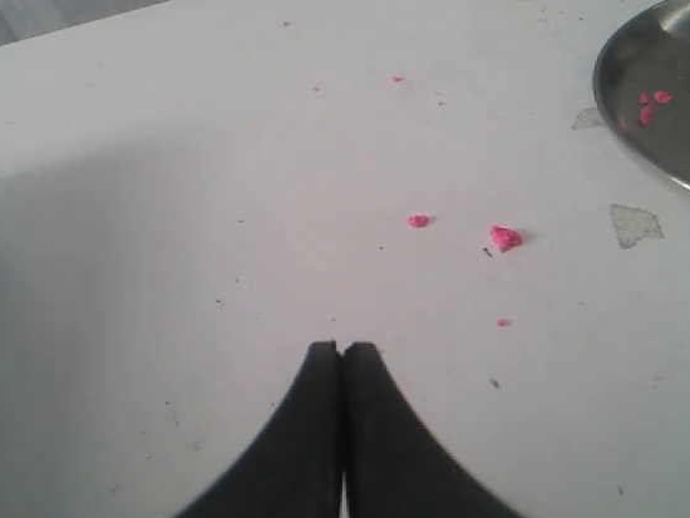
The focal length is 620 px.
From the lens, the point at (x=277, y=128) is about 16.8 inches away.
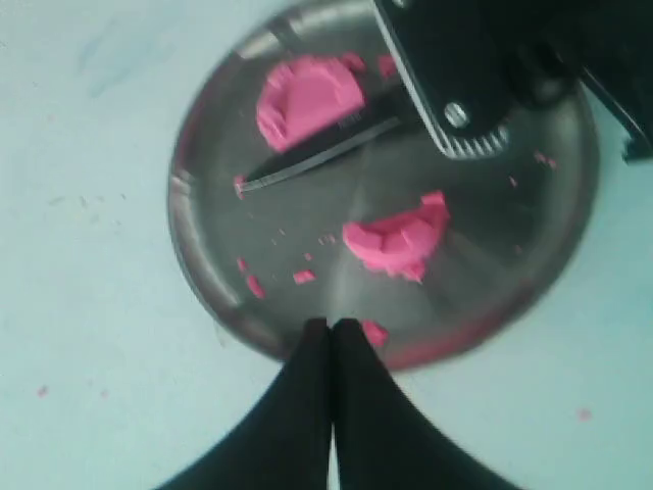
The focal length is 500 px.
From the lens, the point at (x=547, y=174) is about 10.9 inches away.
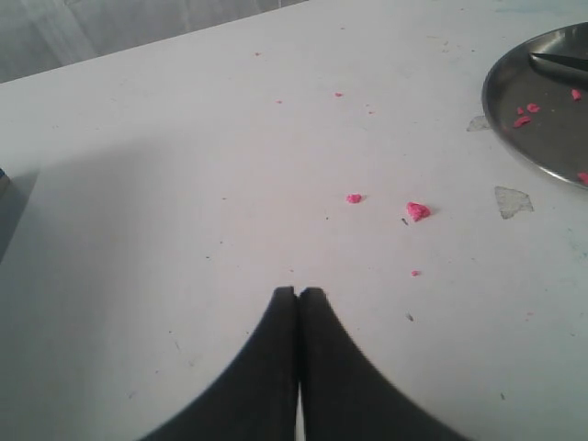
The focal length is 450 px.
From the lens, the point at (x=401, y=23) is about 21.1 inches away.
